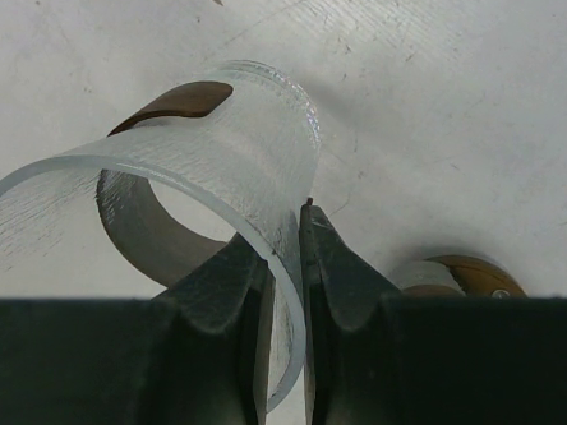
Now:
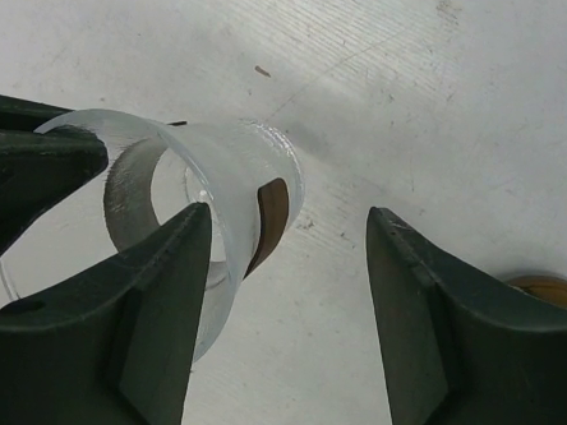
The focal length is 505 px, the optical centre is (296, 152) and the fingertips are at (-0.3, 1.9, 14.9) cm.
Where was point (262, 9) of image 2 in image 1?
out of view
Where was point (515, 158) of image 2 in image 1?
[466, 133]
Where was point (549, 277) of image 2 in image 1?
[478, 260]
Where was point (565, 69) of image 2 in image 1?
[534, 46]
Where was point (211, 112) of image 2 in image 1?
[155, 36]
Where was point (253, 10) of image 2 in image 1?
out of view
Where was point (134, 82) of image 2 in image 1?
out of view
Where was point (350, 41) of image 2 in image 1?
out of view
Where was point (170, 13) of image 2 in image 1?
out of view
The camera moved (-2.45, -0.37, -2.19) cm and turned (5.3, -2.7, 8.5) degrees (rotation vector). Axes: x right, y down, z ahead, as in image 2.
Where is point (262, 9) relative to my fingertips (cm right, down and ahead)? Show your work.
In image 1: out of view, so can't triangulate
Depth ≈ 34.6 cm
Right of the camera = (x − centre x) × depth / focal length = (262 − 296) × 34.6 / 505 = -2.3 cm
Down from the camera = (y − centre y) × depth / focal length = (9 − 152) × 34.6 / 505 = -9.8 cm
Offset = (right, down, depth) − fingertips = (-2.3, -9.8, 34.6) − (-0.3, 1.9, 14.9) = (-2.0, -11.7, 19.7) cm
Would the fingertips close on that exact spot? no
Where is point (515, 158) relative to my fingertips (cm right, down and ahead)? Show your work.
In image 1: (466, 133)
Lens distortion: small
With the camera's turn undone = (466, 133) rotated by (-5.3, 2.7, -8.5) degrees = (491, 153)
Disparity in x = 491 − 515 = -24 px
Pixels from centre = 491 − 296 = 195 px
Depth = (focal length × move right − pixels from centre × move ahead) / disparity = (505 × (-2.45) − 195 × (-2.19)) / (-24) = (-1237.25 − (-427.05)) / (-24) = -810.2 / (-24) = 33.8 cm
Right of the camera = (x − centre x) × depth / focal length = (515 − 296) × 33.8 / 505 = 14.7 cm
Down from the camera = (y − centre y) × depth / focal length = (158 − 152) × 33.8 / 505 = 0.4 cm
Offset = (right, down, depth) − fingertips = (14.7, 0.4, 33.8) − (-0.3, 1.9, 14.9) = (15.0, -1.5, 18.9) cm
Would the fingertips close on that exact spot? no
